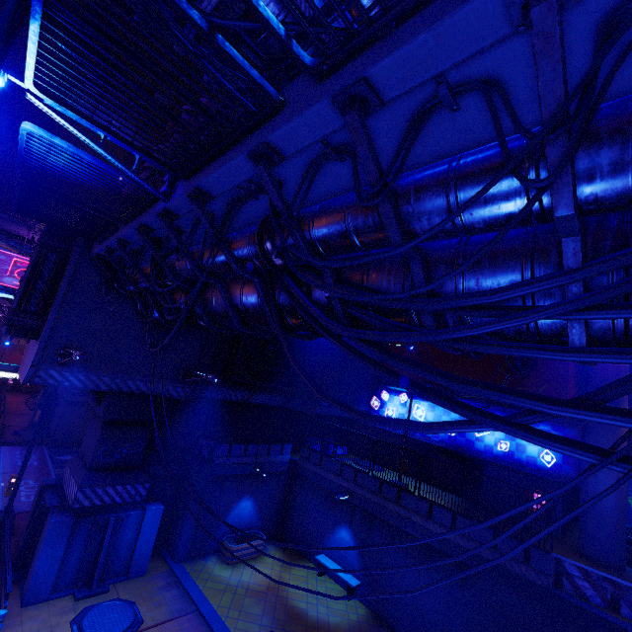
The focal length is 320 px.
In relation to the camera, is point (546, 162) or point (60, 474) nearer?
point (546, 162)

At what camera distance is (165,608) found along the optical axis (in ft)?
38.9

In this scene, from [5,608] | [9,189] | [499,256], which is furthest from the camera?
[9,189]

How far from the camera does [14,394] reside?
3962cm

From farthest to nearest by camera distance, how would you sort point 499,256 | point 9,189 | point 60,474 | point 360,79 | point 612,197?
point 9,189
point 60,474
point 499,256
point 360,79
point 612,197

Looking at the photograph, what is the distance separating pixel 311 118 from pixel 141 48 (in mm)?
94328

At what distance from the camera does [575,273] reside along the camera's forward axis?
2877mm

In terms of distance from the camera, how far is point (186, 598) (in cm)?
1255

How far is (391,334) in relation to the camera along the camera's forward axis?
12.7 feet

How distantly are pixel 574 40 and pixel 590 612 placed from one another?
14.7 m

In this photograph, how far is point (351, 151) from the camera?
363 cm

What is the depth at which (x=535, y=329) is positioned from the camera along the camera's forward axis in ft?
11.7

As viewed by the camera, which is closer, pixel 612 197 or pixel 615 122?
pixel 615 122

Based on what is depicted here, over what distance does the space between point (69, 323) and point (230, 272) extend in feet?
28.1

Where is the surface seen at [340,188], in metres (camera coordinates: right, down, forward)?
(0.36, -1.89, 4.67)

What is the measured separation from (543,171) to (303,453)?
63.2ft

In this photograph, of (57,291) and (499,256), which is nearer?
(499,256)

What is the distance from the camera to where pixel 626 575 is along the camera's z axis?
42.3 ft

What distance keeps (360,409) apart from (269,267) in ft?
65.6

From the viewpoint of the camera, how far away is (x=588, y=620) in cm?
956

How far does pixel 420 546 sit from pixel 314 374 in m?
10.5

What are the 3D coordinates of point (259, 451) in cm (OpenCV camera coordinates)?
(-317, 757, 1762)

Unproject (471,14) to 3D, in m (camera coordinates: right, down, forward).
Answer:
(1.11, -2.15, 2.25)
